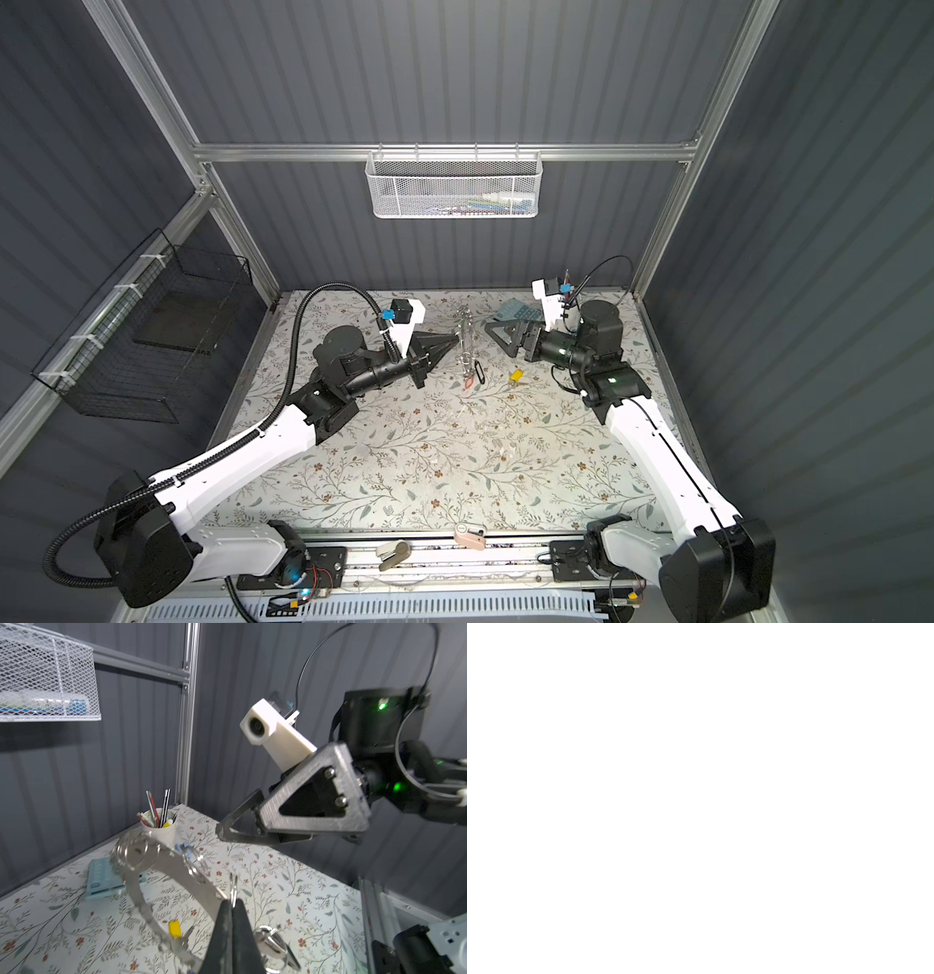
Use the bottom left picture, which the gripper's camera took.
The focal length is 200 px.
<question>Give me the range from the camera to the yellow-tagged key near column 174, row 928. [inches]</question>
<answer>That's 16.2 inches.</answer>
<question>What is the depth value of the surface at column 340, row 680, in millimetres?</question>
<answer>Around 516 millimetres.</answer>
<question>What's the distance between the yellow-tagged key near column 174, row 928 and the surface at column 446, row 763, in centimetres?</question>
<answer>Best guess: 49.0 centimetres.</answer>
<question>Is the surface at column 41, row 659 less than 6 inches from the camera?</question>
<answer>no</answer>
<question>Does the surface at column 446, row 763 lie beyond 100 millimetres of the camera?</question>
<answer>yes</answer>
